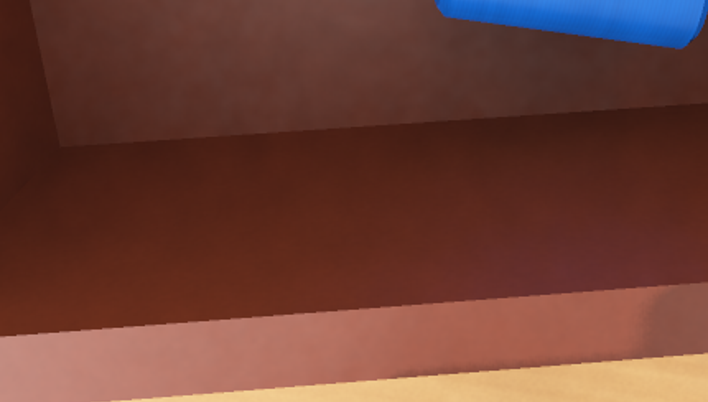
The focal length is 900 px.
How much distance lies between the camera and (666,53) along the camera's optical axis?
11.1 centimetres

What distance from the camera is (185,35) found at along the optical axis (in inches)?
4.37

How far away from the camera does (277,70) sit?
0.113m

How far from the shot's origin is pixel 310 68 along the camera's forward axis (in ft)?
0.369

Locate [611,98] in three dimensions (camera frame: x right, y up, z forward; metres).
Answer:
(0.033, 0.013, 0.113)

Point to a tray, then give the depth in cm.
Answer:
[354,173], 10.1 cm

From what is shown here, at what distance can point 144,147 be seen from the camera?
0.115 meters

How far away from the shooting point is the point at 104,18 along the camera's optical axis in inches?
4.35

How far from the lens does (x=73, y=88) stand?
0.374 ft

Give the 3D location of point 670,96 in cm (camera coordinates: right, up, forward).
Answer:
(4.1, 1.4, 11.3)

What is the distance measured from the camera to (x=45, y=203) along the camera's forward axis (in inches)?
3.94
